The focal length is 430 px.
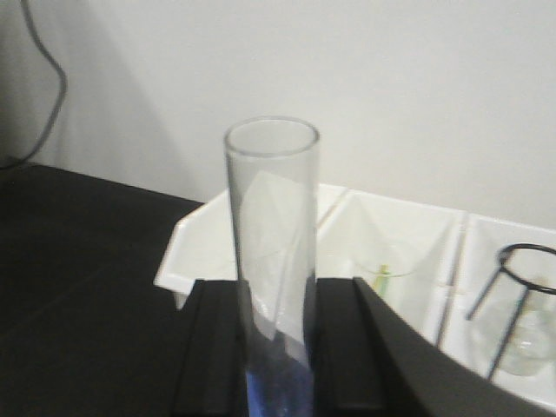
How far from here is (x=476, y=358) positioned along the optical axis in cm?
42.5

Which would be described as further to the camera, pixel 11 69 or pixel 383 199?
pixel 11 69

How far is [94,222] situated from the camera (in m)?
0.799

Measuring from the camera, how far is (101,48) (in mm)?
812

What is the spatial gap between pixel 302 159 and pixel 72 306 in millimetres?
590

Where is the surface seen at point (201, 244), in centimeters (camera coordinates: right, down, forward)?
(-9.9, 6.3, 55.5)

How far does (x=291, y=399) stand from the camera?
103 millimetres

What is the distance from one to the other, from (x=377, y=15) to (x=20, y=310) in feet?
2.025

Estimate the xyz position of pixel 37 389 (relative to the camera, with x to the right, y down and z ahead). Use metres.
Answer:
(-0.256, 0.206, 0.461)

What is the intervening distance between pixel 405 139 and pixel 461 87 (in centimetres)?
10.1

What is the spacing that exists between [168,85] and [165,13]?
119mm

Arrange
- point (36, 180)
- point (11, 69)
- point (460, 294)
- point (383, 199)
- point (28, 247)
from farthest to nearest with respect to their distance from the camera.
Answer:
point (36, 180)
point (11, 69)
point (28, 247)
point (383, 199)
point (460, 294)

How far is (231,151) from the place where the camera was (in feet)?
0.312

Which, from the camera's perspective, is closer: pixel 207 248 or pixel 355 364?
pixel 355 364

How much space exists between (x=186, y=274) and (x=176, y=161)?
1.161ft

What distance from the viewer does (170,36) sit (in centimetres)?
73.4

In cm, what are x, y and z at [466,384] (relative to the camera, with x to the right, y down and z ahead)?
(3.0, 3.0, 6.9)

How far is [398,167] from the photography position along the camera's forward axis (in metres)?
0.644

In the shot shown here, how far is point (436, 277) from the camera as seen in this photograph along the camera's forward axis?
0.458 metres

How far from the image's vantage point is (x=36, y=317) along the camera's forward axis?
1.850 feet

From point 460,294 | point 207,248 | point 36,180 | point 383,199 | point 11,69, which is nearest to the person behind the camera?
point 460,294

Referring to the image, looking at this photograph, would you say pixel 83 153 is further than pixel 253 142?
Yes
